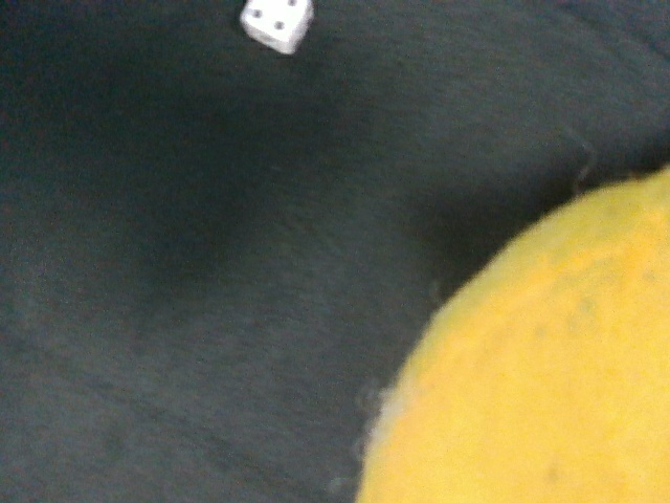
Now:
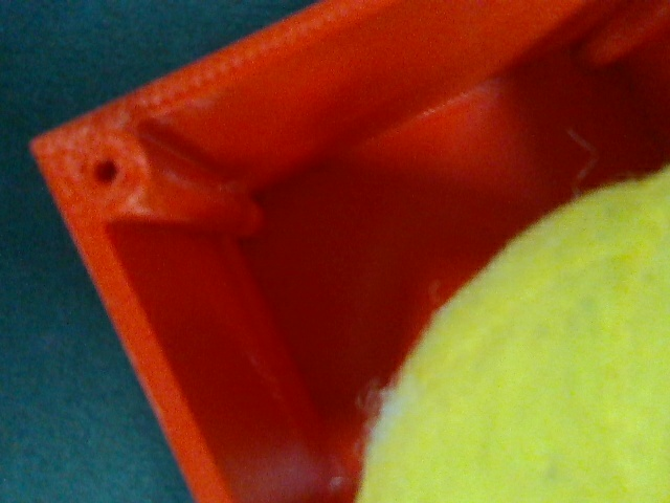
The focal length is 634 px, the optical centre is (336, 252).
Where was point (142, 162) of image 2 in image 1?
out of view
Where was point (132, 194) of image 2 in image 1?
out of view
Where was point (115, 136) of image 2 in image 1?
out of view
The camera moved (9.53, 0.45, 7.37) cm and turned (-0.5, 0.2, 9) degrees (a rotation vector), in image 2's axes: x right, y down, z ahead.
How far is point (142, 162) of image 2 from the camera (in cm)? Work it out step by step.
Same point in image 1: out of view, so can't triangulate
Depth: about 6.2 cm
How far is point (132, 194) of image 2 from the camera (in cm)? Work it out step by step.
Same point in image 1: out of view, so can't triangulate
Depth: about 6.2 cm
